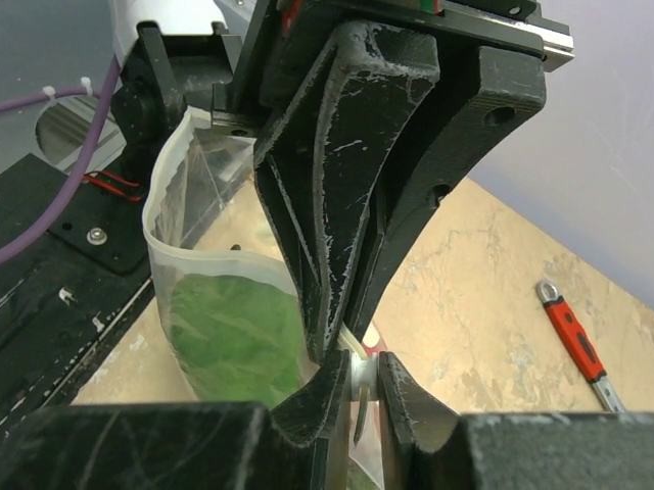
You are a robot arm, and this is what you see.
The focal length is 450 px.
Input: For this image, determine the depth of the spot at pixel [283, 86]. (in cm)
Output: roughly 11.9 cm
Input: What's the camera depth reading for the spot at pixel [99, 163]? (in cm)
Output: roughly 38.7 cm
Input: Which is closer to where the photo was taken from, the spot at pixel [432, 377] or the spot at pixel [38, 197]?
Output: the spot at pixel [38, 197]
Input: Estimate the distance from the camera to the spot at pixel [467, 209]. (in cm)
Output: roughly 56.7 cm
Input: In terms of depth, which comes first from the camera: the spot at pixel [169, 97] or the spot at pixel [428, 128]?
Output: the spot at pixel [428, 128]
Input: How far does the spot at pixel [467, 209] sit from the spot at pixel [428, 128]? (in cm)
Output: roughly 48.1 cm
Input: Give the 3D distance separating the spot at pixel [283, 86] and the spot at pixel [99, 163]. (in cm)
Output: roughly 32.2 cm
